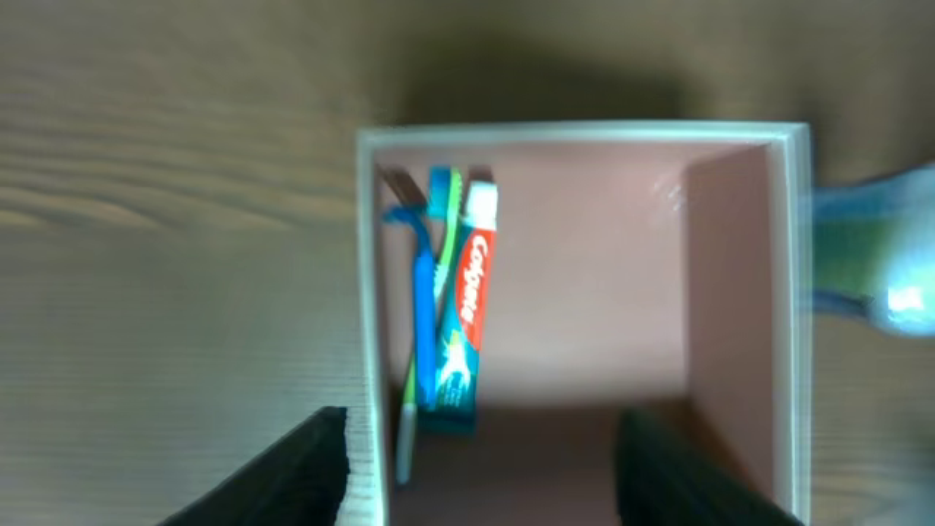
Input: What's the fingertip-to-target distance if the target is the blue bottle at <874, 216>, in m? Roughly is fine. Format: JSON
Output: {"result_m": 0.23}
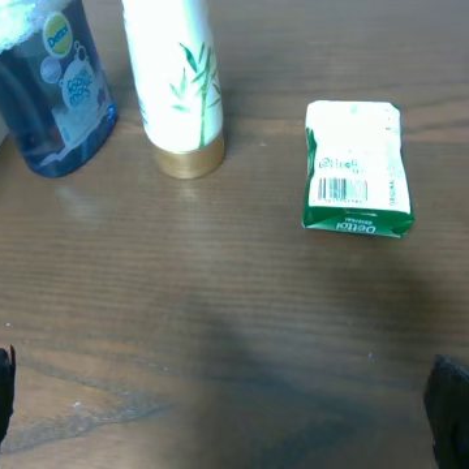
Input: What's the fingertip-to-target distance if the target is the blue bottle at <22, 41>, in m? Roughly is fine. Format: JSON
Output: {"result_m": 0.20}
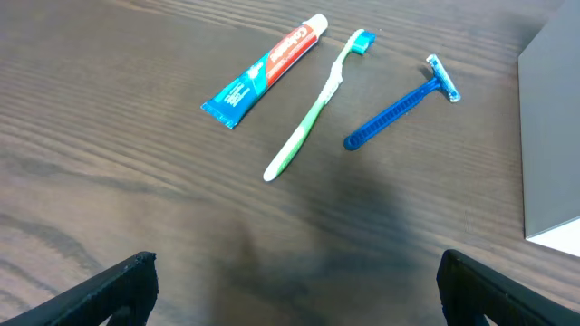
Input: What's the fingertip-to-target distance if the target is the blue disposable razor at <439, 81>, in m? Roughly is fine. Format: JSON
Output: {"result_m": 0.22}
